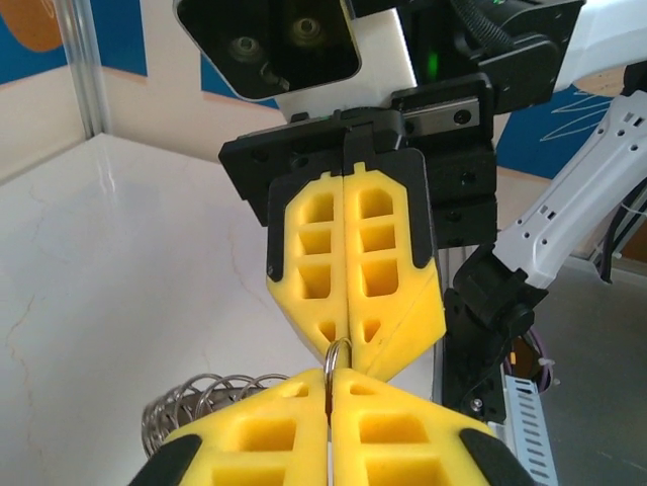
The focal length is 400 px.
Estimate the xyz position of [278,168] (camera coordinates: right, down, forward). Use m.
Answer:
(-0.017, -0.028, 0.149)

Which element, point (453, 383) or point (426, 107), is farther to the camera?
point (453, 383)

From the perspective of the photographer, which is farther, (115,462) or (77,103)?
(77,103)

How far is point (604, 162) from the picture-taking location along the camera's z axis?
0.36 meters

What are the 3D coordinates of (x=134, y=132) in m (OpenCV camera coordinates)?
(-0.400, -0.233, 0.836)

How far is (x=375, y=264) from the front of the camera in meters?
0.11

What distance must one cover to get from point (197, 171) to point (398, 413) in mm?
751

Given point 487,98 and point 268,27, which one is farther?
point 487,98

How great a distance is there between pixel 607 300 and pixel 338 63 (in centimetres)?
71.1

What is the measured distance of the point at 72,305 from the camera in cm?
47.6

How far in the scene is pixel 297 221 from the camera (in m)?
0.12

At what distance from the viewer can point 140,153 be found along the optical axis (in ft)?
2.56

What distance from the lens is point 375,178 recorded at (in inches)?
4.84

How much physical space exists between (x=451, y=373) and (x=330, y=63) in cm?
43.6

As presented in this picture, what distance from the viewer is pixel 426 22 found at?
0.19 metres

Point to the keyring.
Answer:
(340,356)

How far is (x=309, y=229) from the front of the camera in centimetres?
12.2

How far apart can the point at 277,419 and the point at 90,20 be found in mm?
885
